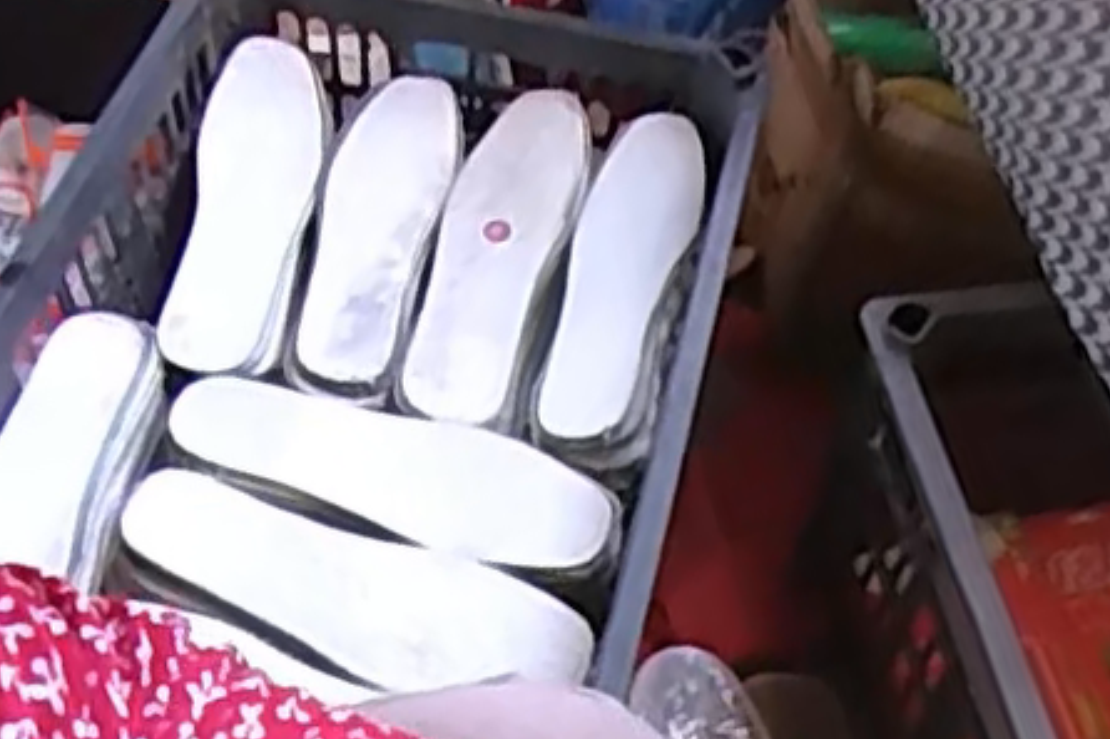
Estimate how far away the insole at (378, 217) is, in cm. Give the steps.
Endpoints: (429, 77), (330, 391)
Physical size ≈ 18.4 cm
Size in the image = √((429 − 330)² + (391 − 77)²) = 329 px
Focal length ≈ 1450 px
Distance = focal length × physical size ÷ size in the image = 1450 × 18.4 ÷ 329 = 81.1 cm
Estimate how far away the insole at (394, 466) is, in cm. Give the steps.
Endpoints: (168, 412), (619, 530)
Physical size ≈ 22.9 cm
Size in the image = √((619 − 168)² + (530 − 412)²) = 466 px
Distance = focal length × physical size ÷ size in the image = 1450 × 22.9 ÷ 466 = 71.3 cm
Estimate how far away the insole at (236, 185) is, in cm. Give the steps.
Endpoints: (287, 41), (208, 374)
Physical size ≈ 19.5 cm
Size in the image = √((287 − 208)² + (374 − 41)²) = 342 px
Distance = focal length × physical size ÷ size in the image = 1450 × 19.5 ÷ 342 = 82.7 cm
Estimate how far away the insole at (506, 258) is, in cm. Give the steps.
Endpoints: (551, 89), (445, 420)
Physical size ≈ 19.3 cm
Size in the image = √((551 − 445)² + (420 − 89)²) = 348 px
Distance = focal length × physical size ÷ size in the image = 1450 × 19.3 ÷ 348 = 80.4 cm
